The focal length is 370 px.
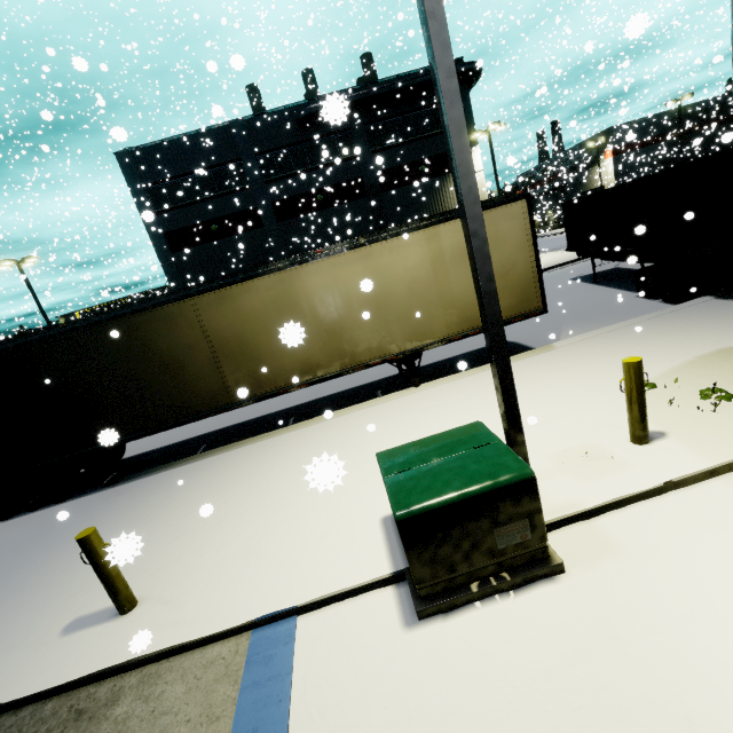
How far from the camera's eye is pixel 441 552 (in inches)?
136

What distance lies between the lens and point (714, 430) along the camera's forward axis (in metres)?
4.65

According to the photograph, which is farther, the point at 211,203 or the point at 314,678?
the point at 211,203

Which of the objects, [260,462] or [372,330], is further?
[372,330]

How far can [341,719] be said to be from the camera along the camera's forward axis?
292 centimetres

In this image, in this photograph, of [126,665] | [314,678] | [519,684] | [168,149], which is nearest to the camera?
[519,684]

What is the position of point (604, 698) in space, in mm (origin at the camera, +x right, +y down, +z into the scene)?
(1682, 2347, 2594)

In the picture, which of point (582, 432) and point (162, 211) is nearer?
point (582, 432)

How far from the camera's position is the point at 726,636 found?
272cm

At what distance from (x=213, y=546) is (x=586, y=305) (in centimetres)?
1342

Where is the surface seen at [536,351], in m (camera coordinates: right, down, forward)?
(4.22, -0.38, 9.09)

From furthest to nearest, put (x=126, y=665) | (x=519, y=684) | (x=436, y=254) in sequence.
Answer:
1. (x=436, y=254)
2. (x=126, y=665)
3. (x=519, y=684)

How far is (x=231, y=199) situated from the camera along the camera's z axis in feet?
86.8

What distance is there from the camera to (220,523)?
5.80 metres

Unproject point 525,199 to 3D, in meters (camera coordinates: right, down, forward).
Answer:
(3.50, -3.68, 8.09)

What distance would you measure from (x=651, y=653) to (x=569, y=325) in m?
10.0

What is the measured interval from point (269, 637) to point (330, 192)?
92.2 feet

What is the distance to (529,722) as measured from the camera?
102 inches

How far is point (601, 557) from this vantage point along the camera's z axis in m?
3.60

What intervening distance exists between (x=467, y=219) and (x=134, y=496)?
828 centimetres

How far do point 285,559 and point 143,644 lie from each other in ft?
5.63

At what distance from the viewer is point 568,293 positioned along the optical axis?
15391 millimetres

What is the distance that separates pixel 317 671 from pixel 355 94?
2996 centimetres
